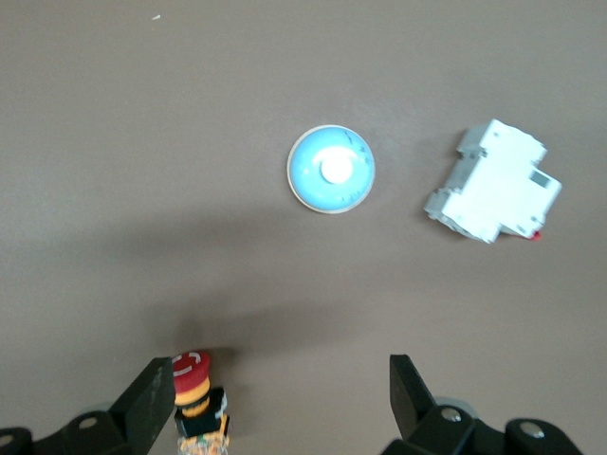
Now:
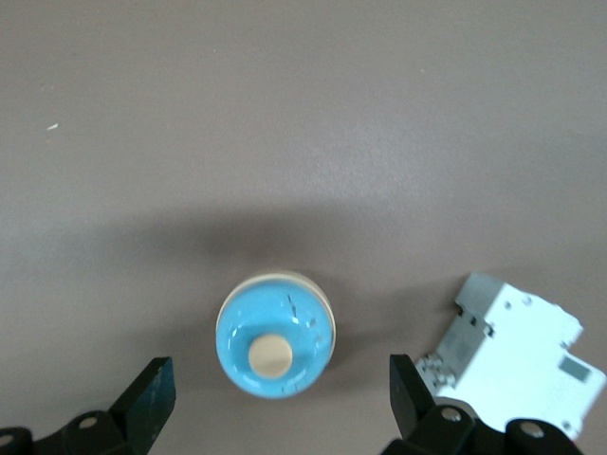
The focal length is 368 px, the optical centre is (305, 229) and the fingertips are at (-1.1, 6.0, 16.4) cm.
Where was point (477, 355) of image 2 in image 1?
[474, 171]
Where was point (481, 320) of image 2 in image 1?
[476, 149]
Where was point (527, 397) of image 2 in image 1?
[510, 204]
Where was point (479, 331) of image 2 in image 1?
[475, 158]
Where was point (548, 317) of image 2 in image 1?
[524, 143]
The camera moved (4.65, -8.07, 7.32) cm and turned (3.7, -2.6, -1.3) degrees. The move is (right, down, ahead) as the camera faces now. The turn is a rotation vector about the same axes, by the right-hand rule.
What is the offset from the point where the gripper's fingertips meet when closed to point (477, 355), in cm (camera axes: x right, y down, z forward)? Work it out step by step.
Match in image 1: (474, 171)
Lens distortion: small
Corrected for the turn = (474, 171) rotated by (-3.7, 2.6, 1.3) degrees = (494, 198)
Parallax in y = 198 - 355 = -157 px
Pixels from centre = 198 - 229 = -31 px
Depth = (focal length · move down - pixels from centre · move ahead) / parallax = (368 · (-8.07) - (-31) · 7.32) / (-157) = (-2969.76 - (-226.92)) / (-157) = -2742.84 / (-157) = 17.5 cm
Right of the camera ≈ 8.3 cm
Down from the camera ≈ 6.1 cm
From the fingertips = (right, down, depth) - fingertips = (8.3, 6.1, 17.5) - (-1.1, 6.0, 16.4) = (9.4, 0.1, 1.1) cm
Between the fingers? no
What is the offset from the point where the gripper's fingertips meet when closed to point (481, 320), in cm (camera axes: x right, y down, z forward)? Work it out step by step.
Match in image 1: (476, 149)
Lens distortion: small
Corrected for the turn = (476, 149) rotated by (-3.7, 2.6, 1.3) degrees = (496, 176)
Parallax in y = 176 - 320 = -144 px
Pixels from centre = 176 - 229 = -53 px
Depth = (focal length · move down - pixels from centre · move ahead) / parallax = (368 · (-8.07) - (-53) · 7.32) / (-144) = (-2969.76 - (-387.96)) / (-144) = -2581.8 / (-144) = 17.9 cm
Right of the camera = (x - centre x) · depth / focal length = (481 - 305) · 17.9 / 368 = 8.6 cm
Down from the camera = (y - centre y) · depth / focal length = (320 - 229) · 17.9 / 368 = 4.4 cm
From the fingertips = (right, down, depth) - fingertips = (8.6, 4.4, 17.9) - (-1.1, 6.0, 16.4) = (9.7, -1.6, 1.5) cm
Between the fingers? no
